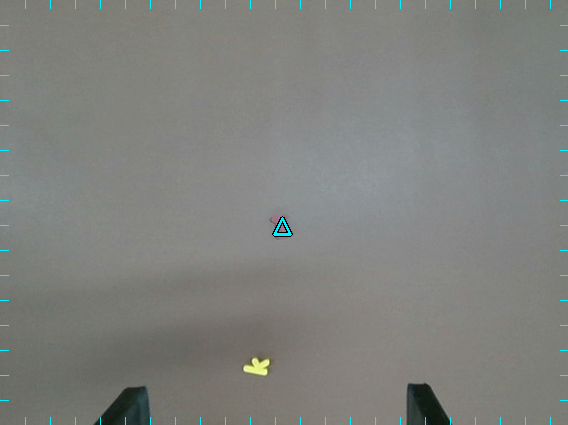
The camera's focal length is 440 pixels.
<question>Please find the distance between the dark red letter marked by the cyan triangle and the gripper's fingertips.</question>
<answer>437 millimetres</answer>
